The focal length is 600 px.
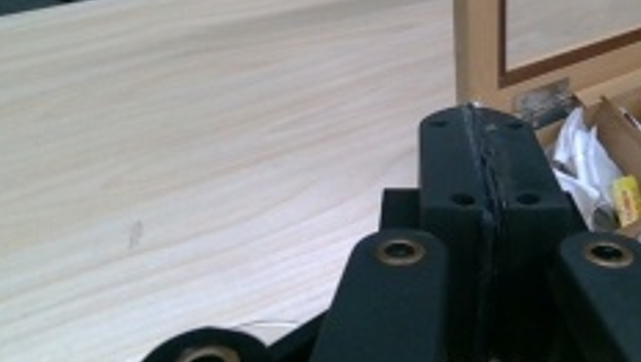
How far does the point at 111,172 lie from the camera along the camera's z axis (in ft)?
1.214

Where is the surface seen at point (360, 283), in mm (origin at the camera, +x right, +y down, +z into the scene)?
(5, 11, 69)

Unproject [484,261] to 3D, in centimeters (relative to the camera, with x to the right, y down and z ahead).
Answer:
(2.3, 1.1, 8.2)

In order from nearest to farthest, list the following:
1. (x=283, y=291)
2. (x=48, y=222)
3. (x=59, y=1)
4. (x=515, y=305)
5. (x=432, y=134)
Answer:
(x=515, y=305) → (x=432, y=134) → (x=283, y=291) → (x=48, y=222) → (x=59, y=1)

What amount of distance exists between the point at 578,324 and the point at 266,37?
409 millimetres

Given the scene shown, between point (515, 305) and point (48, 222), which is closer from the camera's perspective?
point (515, 305)

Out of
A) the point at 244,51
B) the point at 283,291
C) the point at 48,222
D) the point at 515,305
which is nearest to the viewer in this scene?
the point at 515,305

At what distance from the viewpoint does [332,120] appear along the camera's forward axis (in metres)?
0.395

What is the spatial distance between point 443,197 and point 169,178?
30.0 cm

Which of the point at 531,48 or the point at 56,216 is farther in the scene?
the point at 56,216

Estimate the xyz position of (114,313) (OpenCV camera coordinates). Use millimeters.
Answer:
(-97, 63, 315)

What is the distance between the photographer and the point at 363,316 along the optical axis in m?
0.063

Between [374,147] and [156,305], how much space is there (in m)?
0.154

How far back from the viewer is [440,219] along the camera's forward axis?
0.083 metres

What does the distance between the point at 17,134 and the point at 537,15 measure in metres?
0.310

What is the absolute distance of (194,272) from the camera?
1.076 feet

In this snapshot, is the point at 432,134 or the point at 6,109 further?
the point at 6,109

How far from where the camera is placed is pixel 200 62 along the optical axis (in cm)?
43.1

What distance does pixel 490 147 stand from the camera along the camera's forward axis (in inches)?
3.95

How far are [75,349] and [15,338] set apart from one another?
0.029 metres

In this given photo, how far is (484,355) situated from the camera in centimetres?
8.5

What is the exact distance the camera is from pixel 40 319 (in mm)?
314

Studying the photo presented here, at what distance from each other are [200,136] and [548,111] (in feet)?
0.695
